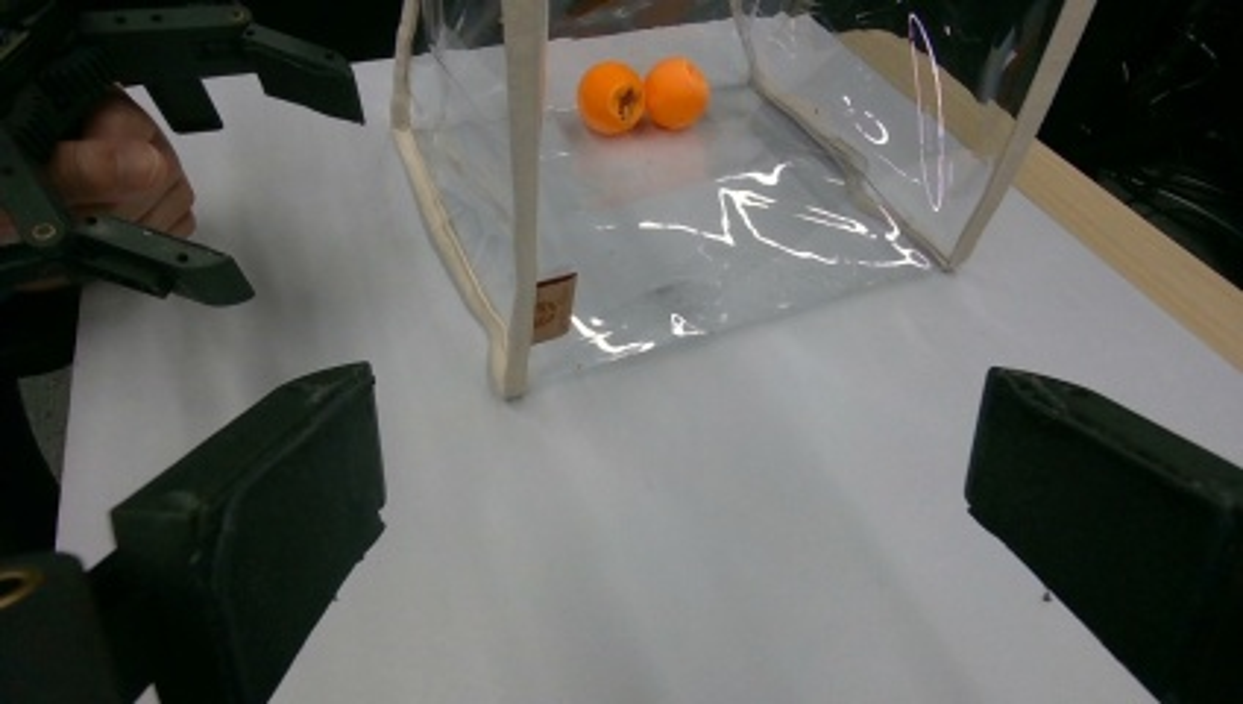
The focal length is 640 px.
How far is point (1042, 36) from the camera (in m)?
0.269
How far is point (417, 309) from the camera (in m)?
0.290
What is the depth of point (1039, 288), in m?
0.334
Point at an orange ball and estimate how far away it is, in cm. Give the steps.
Location: (611, 86)
Opposite edges: (611, 63), (611, 133)
Size in pixels = 133 - 63 = 70 px
Actual size ≈ 3.9 cm
Distance = focal length * actual size / size in pixels = 640 * 3.9 / 70 = 35.7 cm
